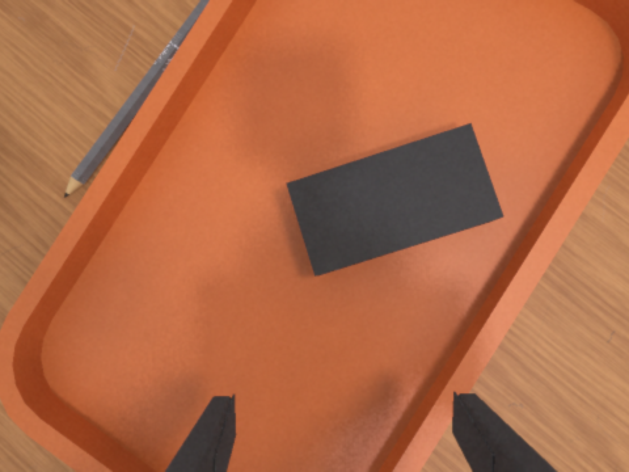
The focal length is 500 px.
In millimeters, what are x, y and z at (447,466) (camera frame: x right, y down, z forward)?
(51, 89, 194)

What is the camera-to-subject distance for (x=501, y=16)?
0.202 m

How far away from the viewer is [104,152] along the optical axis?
0.210m

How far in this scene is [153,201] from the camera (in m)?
0.209

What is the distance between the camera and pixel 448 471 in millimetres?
194

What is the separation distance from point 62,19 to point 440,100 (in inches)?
6.62

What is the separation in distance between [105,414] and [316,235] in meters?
0.114

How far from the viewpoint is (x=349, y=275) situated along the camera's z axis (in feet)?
0.654

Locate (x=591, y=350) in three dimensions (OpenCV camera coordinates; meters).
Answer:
(0.106, 0.044, 0.192)

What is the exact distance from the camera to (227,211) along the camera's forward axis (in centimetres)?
20.6

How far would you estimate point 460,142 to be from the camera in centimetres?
18.0

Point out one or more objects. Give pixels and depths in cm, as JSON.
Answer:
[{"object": "block", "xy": [395, 199], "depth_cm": 18.0}, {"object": "pencil", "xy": [131, 105], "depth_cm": 20.9}, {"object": "tray", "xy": [228, 255], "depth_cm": 20.4}]

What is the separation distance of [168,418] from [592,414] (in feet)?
0.541

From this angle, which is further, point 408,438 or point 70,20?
point 70,20

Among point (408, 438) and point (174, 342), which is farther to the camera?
point (174, 342)

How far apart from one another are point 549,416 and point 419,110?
12.9cm

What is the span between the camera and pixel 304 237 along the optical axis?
0.182 metres
